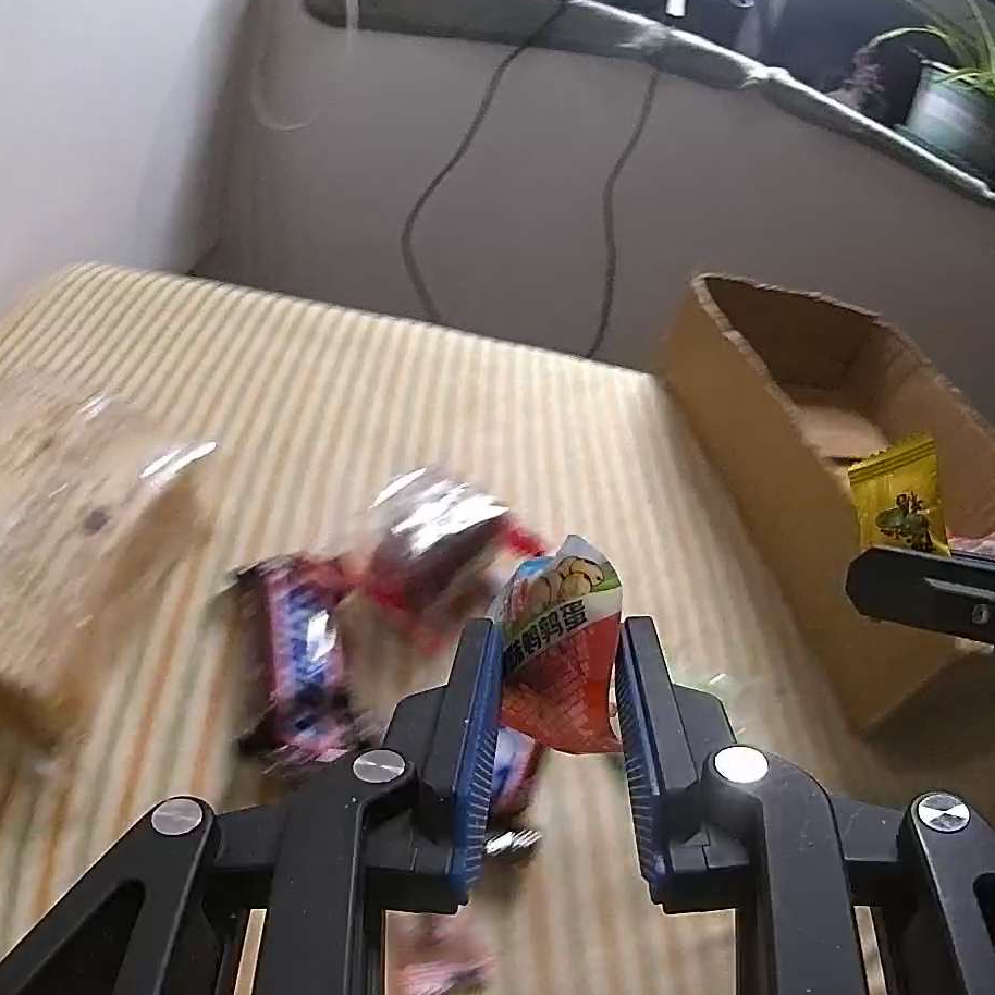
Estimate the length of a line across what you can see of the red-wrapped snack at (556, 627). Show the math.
Physical span ≈ 3.7 cm
Endpoints: (555, 749), (558, 552)
Span in pixels = √((558 − 555)² + (749 − 552)²) = 197 px
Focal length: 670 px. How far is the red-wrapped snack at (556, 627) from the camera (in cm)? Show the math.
Depth = focal length × physical span / span in pixels = 670 × 3.7 / 197 = 12.6 cm
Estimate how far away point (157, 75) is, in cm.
35.3
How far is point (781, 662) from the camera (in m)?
0.247
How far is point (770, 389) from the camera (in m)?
0.282
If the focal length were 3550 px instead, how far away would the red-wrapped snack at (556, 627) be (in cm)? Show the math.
Depth = focal length × physical span / span in pixels = 3550 × 3.7 / 197 = 66.7 cm
